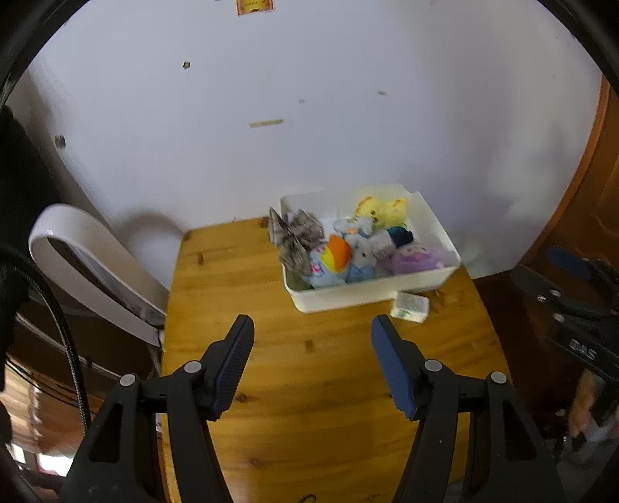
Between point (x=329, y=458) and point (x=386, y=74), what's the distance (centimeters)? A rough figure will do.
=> About 64 cm apart.
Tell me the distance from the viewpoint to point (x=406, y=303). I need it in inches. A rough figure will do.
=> Approximately 15 in.
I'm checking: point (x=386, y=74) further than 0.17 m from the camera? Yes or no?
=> yes
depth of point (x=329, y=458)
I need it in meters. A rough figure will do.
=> The depth is 0.26 m.
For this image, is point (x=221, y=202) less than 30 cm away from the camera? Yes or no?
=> no
